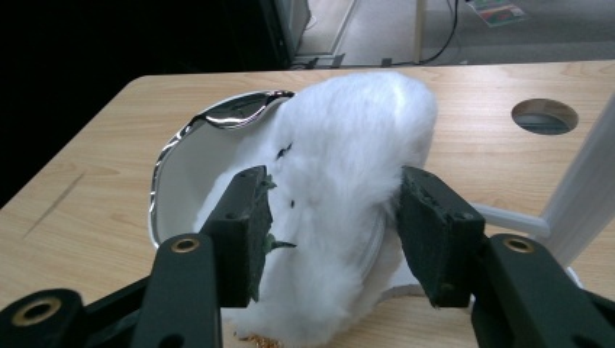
What's the depth of the spot at pixel (599, 195) in this frame? In centimeters, please. Format: JSON
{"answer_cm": 10.9}
What depth does the camera see the spot at pixel (428, 258) at? In centimeters, please. Format: JSON
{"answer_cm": 7.9}
distance from camera to the spot at pixel (108, 224)? In centimeters, please. Format: JSON
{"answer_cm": 30.9}
between the spot at pixel (515, 197) and the spot at pixel (506, 224) which is further from camera
Format: JSON
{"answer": "spot at pixel (515, 197)"}
checking depth order, the spot at pixel (250, 74) or the spot at pixel (527, 44) nearer the camera? Format: JSON
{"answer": "spot at pixel (250, 74)"}
Kindly provide the distance between the spot at pixel (108, 224) and the spot at pixel (599, 195). In centimeters, please. Format: JSON
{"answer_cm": 36.1}
Kindly provide the distance between the spot at pixel (250, 74) and the spot at pixel (506, 224). In centimeters, please. Format: JSON
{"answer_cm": 38.2}
